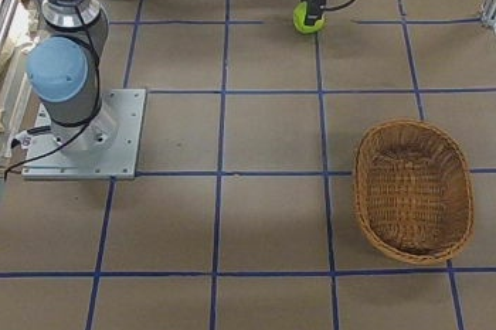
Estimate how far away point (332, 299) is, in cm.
103.4
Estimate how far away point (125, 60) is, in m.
1.355
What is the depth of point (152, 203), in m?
1.150
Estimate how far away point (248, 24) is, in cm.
142.0
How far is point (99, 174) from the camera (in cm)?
117.7
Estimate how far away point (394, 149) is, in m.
1.192
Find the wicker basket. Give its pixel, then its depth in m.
(414, 189), 1.140 m
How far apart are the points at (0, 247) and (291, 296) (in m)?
0.615
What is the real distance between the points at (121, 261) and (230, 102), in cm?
46.9
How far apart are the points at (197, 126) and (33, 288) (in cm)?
50.5
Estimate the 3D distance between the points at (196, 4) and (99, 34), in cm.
42.1
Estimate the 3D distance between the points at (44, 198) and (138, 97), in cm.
32.8
